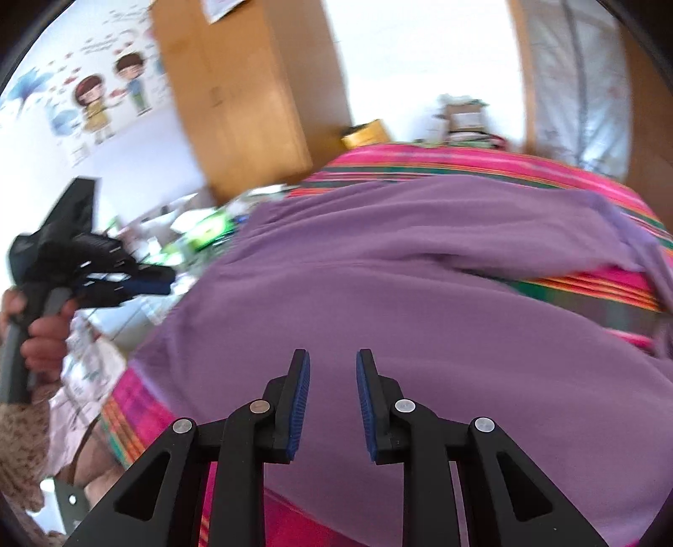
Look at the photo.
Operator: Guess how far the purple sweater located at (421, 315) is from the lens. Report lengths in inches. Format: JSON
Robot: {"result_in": 6.6}
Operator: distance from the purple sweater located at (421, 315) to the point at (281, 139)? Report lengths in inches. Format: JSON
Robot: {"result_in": 42.7}
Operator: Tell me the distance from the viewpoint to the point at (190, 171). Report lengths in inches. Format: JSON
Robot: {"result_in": 51.3}
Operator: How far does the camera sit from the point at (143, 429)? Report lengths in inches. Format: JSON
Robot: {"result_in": 6.2}
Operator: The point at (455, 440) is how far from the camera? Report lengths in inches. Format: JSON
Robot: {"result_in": 2.4}
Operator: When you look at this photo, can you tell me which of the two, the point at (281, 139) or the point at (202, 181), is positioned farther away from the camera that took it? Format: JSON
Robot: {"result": "point at (202, 181)"}
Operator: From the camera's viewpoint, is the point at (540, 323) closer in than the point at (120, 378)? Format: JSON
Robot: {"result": true}
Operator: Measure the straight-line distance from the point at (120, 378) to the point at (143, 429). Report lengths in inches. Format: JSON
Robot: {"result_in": 3.6}
